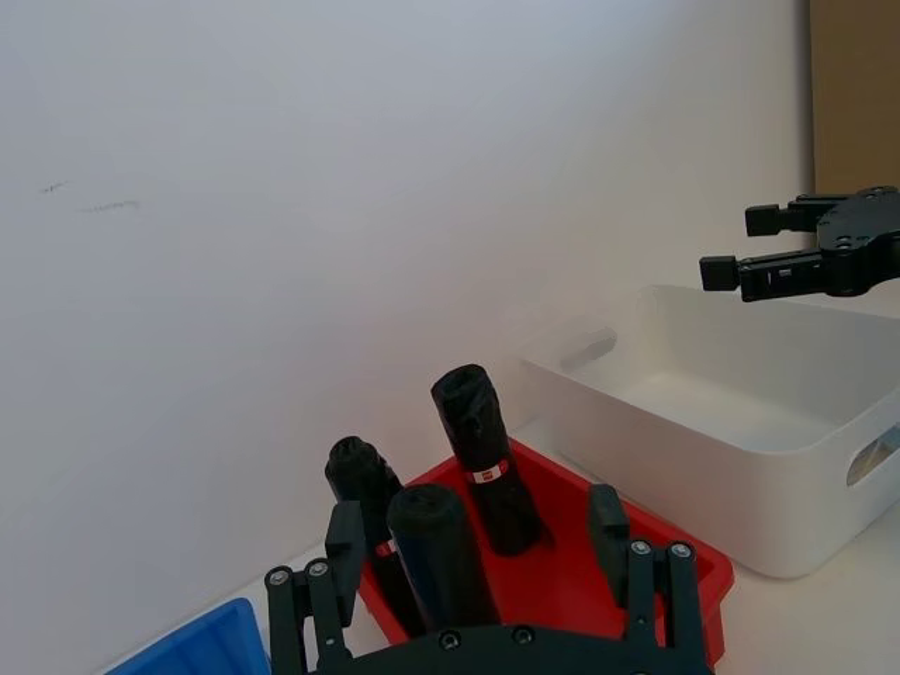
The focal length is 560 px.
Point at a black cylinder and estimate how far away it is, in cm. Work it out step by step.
Position in the image: (464, 394)
Opposite edges: (465, 469), (511, 451)
Apparent span = √((511 - 465)² + (469 - 451)²) = 49 px
Real span ≈ 3.8 cm
Distance = focal length · real span / apparent span = 560 · 3.8 / 49 = 43.4 cm
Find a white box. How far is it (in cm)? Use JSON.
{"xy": [738, 418], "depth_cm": 53.3}
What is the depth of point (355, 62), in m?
0.482
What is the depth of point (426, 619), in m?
0.299
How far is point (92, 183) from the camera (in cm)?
40.7
